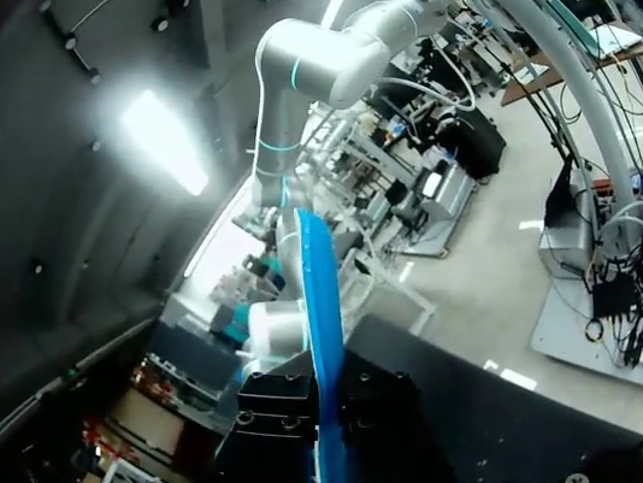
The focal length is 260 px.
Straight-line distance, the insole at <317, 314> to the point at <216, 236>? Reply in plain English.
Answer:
The straight-line distance between the insole at <317, 314> and the point at <216, 236> is 5.19 m.
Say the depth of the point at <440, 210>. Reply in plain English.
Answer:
The point at <440, 210> is at a depth of 1.79 m.
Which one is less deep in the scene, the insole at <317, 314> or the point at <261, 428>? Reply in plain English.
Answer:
Measured from the camera, the closer of the insole at <317, 314> and the point at <261, 428> is the point at <261, 428>.
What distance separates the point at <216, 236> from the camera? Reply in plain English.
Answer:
The point at <216, 236> lies at roughly 4.83 m from the camera.
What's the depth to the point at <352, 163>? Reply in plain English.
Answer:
Looking through the camera, the point at <352, 163> is about 3.76 m away.
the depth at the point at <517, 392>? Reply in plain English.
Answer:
Along the camera's viewing axis, the point at <517, 392> is 0.21 m out.
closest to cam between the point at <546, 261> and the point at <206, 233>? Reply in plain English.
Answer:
Between the point at <546, 261> and the point at <206, 233>, the lens is nearest to the point at <546, 261>.
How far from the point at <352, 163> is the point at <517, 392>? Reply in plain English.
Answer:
From the point at <517, 392> to the point at <352, 163> it is 3.82 m.
